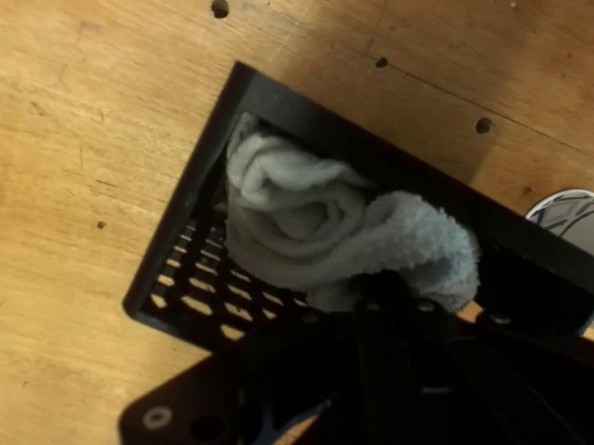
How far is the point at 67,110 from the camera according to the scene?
23.9 centimetres

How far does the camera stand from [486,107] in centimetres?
26.0

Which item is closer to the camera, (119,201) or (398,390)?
(398,390)

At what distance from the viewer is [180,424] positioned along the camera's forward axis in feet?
0.272

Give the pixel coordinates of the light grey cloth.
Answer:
(296, 204)

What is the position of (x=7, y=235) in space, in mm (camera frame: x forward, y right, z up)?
(252, -162, -7)

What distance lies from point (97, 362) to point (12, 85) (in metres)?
0.164

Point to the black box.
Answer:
(375, 138)

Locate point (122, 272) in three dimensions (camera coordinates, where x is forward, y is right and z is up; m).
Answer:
(0.263, -0.101, -0.029)

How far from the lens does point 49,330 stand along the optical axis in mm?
267

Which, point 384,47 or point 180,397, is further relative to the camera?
point 384,47

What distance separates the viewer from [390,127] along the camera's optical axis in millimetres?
258

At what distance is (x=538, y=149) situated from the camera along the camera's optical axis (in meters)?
0.269

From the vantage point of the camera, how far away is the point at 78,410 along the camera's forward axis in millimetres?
281

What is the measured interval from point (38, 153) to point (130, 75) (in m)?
0.066

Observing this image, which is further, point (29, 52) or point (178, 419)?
point (29, 52)

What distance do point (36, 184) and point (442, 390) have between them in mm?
236

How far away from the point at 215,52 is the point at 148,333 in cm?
16.8

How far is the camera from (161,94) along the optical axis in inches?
9.51
